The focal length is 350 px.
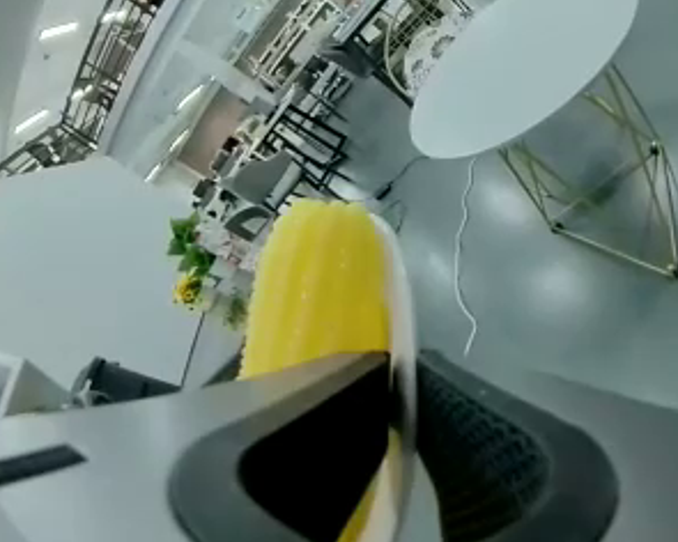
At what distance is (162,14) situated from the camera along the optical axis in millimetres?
3861

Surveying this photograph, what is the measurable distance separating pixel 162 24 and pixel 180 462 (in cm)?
572.8

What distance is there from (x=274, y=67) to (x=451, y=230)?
4.376 metres

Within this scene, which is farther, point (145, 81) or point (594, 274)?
point (145, 81)

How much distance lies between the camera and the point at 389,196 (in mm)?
2023

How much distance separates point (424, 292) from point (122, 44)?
5.716m

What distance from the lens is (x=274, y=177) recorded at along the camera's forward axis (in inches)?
93.52

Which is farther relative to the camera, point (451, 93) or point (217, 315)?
point (217, 315)

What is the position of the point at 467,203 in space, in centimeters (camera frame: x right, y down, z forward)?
(54.6, -28.0, 139.3)

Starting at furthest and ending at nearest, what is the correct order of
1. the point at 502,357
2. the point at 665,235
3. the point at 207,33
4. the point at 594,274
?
the point at 207,33
the point at 502,357
the point at 594,274
the point at 665,235

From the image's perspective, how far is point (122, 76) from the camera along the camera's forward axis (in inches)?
178.93

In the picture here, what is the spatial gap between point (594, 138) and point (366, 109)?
103.83 inches

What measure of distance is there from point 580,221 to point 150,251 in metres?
3.588

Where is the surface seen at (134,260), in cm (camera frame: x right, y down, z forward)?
(-196.1, -3.7, 324.7)

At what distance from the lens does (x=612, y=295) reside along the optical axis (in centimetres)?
74.7

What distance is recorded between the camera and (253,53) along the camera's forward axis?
4.678 metres

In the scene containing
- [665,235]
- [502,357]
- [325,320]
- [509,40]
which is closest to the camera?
[325,320]

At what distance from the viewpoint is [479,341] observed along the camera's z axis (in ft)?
3.564

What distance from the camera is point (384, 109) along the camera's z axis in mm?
2787

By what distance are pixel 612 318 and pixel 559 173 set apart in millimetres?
557

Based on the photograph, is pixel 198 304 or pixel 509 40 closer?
pixel 509 40

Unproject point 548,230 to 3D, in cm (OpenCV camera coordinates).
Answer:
(67.1, -10.9, 99.1)

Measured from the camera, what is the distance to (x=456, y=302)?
1.229 metres
